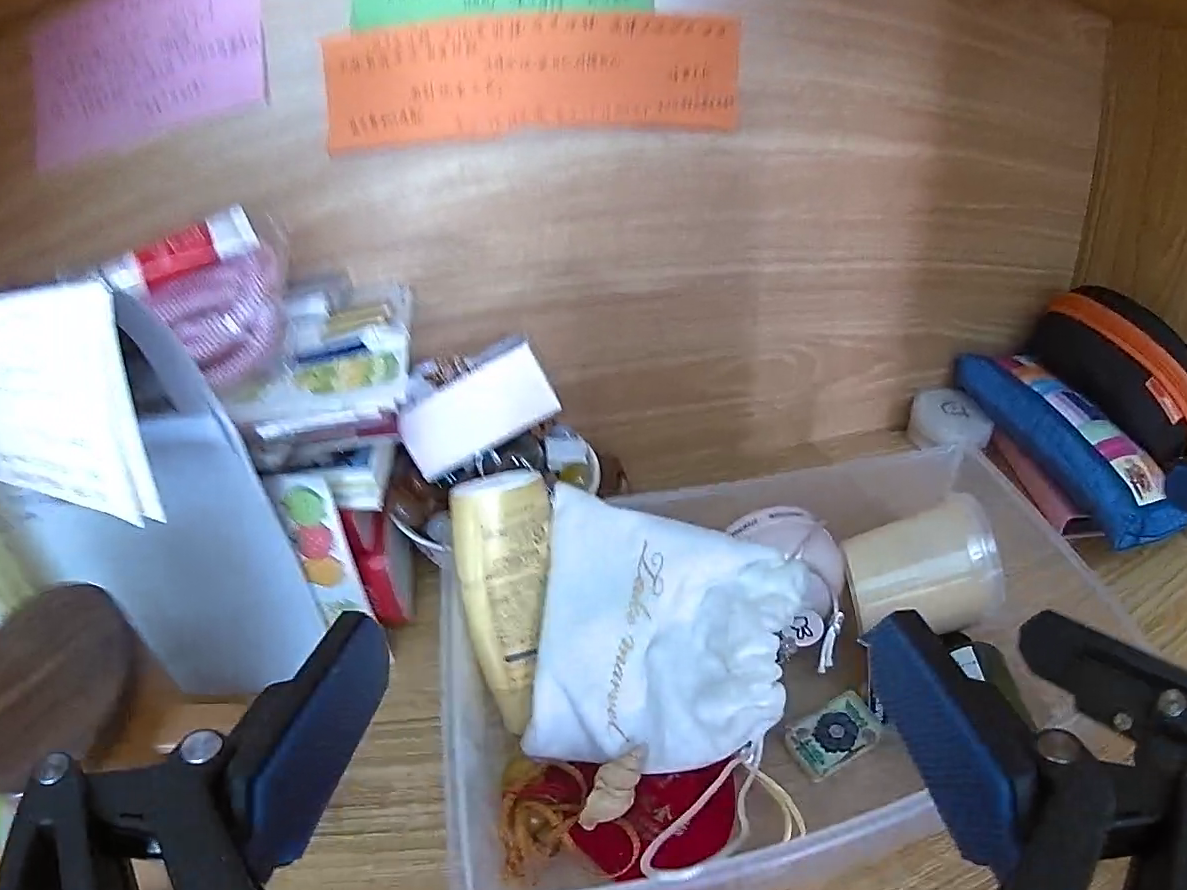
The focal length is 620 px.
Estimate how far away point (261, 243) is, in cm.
21.7
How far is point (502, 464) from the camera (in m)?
0.289
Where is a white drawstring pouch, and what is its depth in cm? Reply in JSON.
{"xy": [667, 619], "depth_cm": 20.8}
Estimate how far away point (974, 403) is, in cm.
40.5
